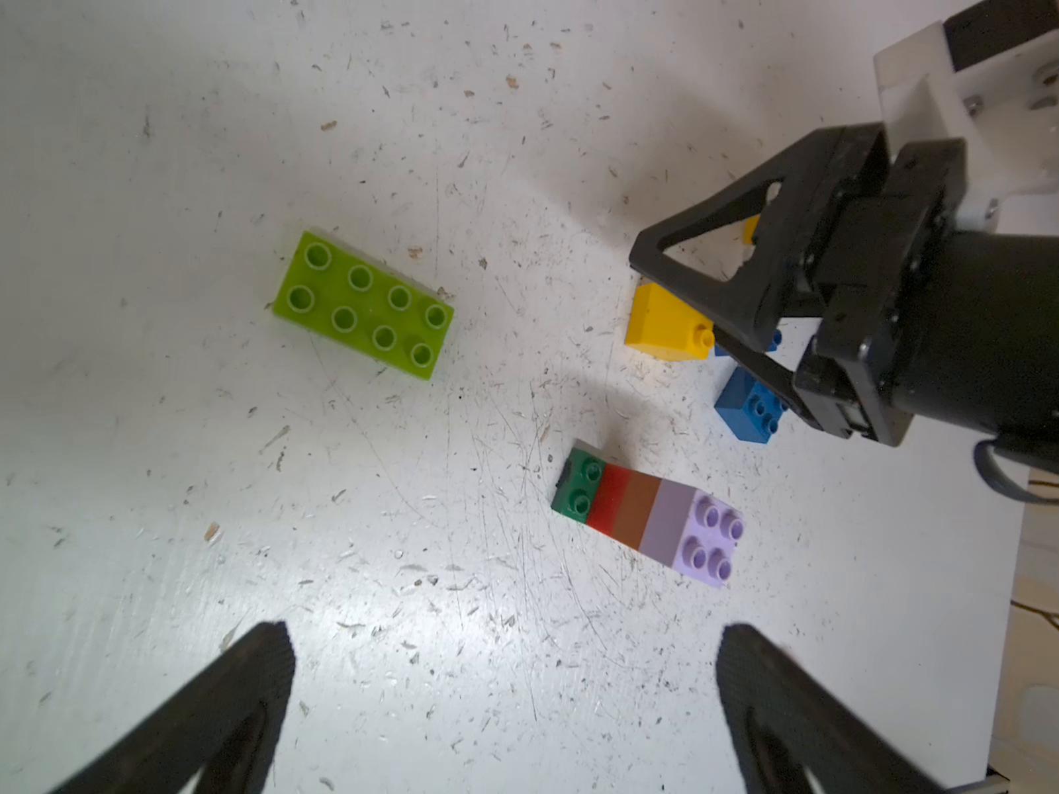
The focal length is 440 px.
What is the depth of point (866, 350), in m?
0.131
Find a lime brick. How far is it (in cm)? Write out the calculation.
Pixel: (363, 304)
Opposite edges: (348, 346), (382, 269)
Size in pixels = sqrt((382 - 348)^2 + (346 - 269)^2) = 84 px
True size: about 3.1 cm
Depth = focal length * true size / size in pixels = 440 * 3.1 / 84 = 16.2 cm
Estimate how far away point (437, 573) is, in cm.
20.0
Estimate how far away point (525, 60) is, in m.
0.209
